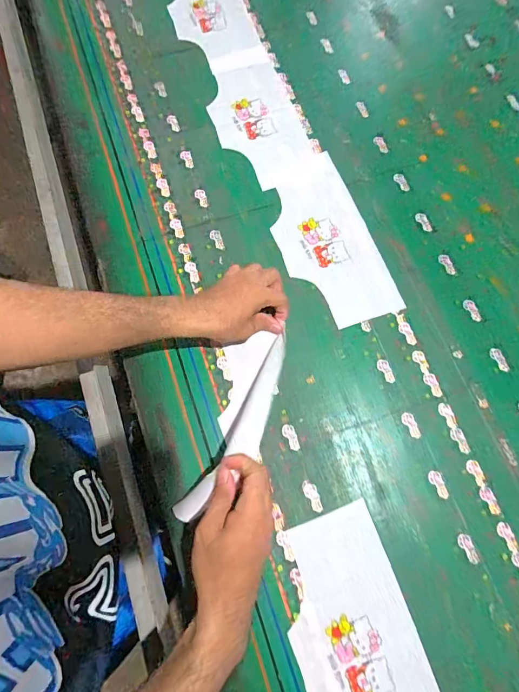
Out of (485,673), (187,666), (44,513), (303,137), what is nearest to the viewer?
(44,513)

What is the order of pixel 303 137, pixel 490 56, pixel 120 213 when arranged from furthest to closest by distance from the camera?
pixel 490 56, pixel 303 137, pixel 120 213

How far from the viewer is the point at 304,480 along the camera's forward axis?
0.487 metres

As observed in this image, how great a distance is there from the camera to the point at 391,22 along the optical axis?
73.1 cm

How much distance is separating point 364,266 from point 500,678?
51.9cm

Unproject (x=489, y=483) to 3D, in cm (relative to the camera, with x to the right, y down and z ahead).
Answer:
(28.9, 17.3, 48.9)

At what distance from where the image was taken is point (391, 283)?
22.06 inches

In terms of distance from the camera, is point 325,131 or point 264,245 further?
point 325,131

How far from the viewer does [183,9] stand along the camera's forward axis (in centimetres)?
74.5

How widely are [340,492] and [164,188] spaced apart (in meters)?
0.511

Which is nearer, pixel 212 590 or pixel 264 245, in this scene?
pixel 212 590

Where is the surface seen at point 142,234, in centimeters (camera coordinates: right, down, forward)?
(-17.5, -16.7, 58.5)

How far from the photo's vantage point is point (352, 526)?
0.462m

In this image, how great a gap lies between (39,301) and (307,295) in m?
0.339

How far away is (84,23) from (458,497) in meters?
1.025

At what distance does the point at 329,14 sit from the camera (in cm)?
73.0

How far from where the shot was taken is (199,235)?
58.5cm

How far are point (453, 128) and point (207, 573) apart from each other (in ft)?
2.470

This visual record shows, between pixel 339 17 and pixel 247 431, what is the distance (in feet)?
2.550

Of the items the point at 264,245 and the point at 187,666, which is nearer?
the point at 187,666

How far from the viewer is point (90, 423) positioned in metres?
0.509

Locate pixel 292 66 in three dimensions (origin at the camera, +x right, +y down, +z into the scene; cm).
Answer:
(5.8, -49.8, 69.3)

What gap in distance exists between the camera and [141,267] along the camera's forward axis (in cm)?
58.6
